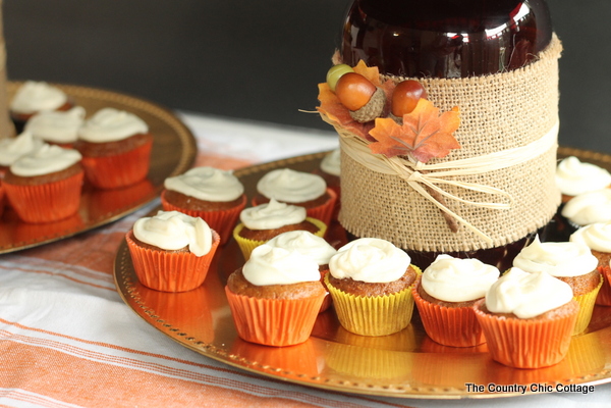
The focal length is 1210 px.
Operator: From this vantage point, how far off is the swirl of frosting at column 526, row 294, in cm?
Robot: The depth is 54.6 cm.
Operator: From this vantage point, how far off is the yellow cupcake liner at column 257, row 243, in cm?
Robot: The depth is 65.5 cm.
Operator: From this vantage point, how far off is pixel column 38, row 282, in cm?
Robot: The depth is 68.2 cm.
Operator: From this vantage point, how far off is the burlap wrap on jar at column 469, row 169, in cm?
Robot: The depth is 60.5 cm.
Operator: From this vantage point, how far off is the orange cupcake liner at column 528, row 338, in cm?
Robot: The depth is 54.3 cm.
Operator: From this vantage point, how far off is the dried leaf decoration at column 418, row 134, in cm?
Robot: The depth is 58.1 cm.
